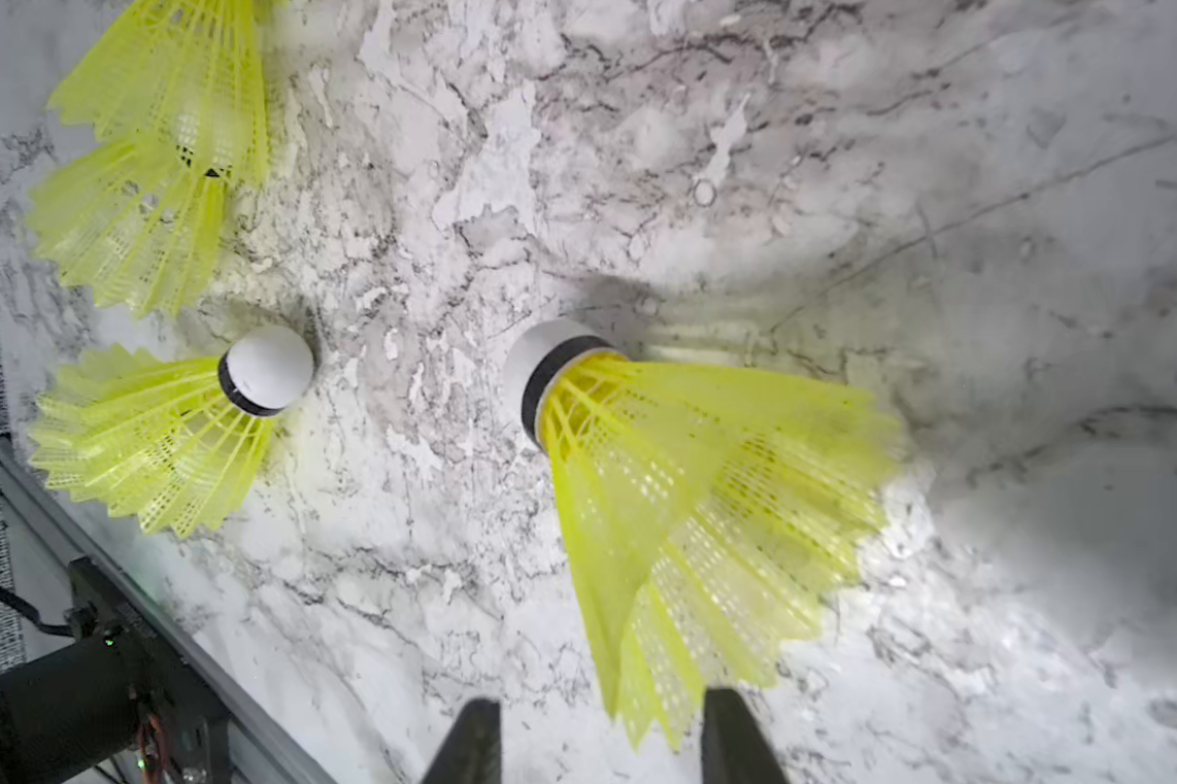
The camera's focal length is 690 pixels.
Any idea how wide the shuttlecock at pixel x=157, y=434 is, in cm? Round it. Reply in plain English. The width across the shuttlecock at pixel x=157, y=434 works out to 6 centimeters.
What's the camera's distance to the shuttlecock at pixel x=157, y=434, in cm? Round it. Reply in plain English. In camera coordinates, the shuttlecock at pixel x=157, y=434 has a depth of 25 centimeters.
